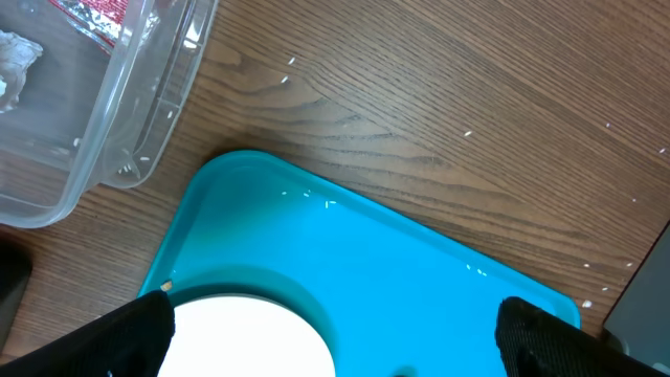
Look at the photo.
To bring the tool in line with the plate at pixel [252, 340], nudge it left.
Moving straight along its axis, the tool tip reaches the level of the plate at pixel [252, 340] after 13.5 centimetres.
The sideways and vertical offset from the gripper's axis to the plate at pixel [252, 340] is 7.2 centimetres to the left and 17.5 centimetres down.
